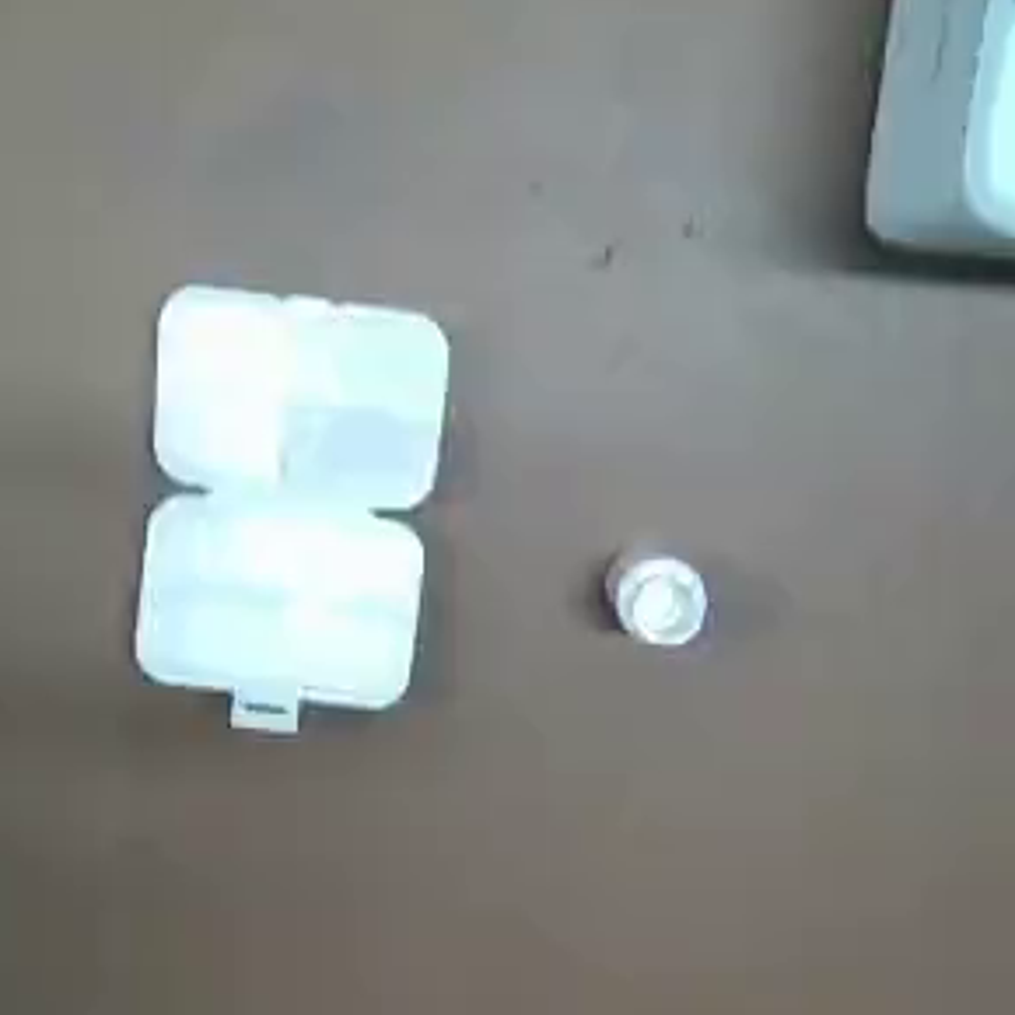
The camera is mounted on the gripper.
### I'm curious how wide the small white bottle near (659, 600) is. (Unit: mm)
Looks like 38 mm.

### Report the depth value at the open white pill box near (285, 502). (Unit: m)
0.531 m from the camera.

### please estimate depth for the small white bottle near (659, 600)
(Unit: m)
0.506 m or so.

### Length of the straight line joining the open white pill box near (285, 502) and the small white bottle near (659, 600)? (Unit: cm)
Somewhere around 15.0 cm.

